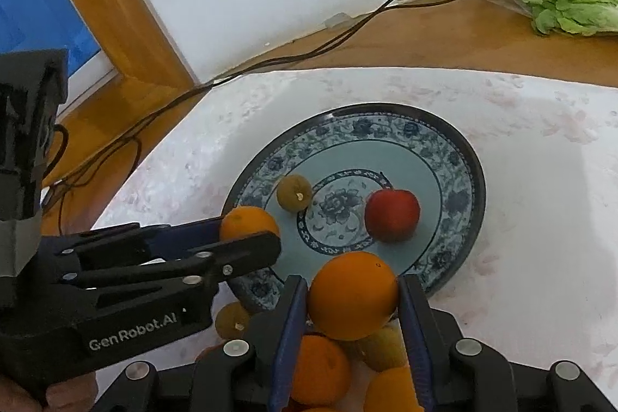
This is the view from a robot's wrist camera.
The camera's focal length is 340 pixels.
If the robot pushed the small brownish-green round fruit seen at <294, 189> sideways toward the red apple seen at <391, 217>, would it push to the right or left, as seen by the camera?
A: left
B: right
B

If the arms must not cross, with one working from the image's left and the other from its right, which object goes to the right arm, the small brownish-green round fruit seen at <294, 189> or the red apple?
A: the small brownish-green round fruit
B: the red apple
B

